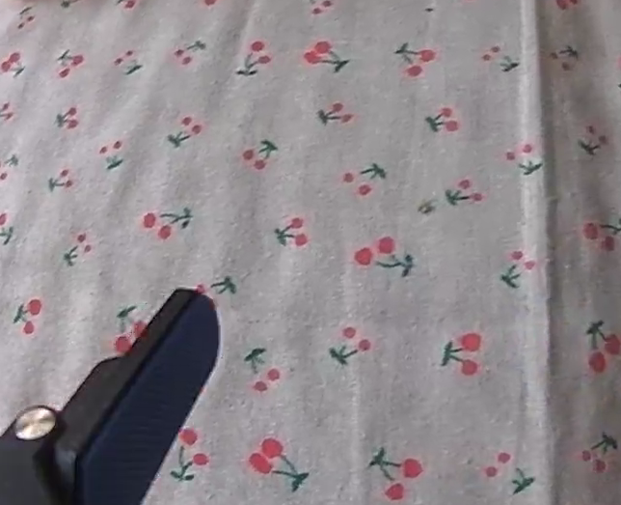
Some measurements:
Pixel 371,361 is at a depth of 18.4 centimetres.
Measured from the camera, pixel 346,284 is 19.3 centimetres away.
The camera sees pixel 522,344 at a depth of 17.6 centimetres.
Straight-line distance, pixel 346,284 to pixel 371,361: 2.6 centimetres.
Given pixel 104,38 and pixel 501,114, the farther one from the lens is pixel 104,38.
Taking depth into account, pixel 166,60 and pixel 501,114 are 14.0 centimetres apart.
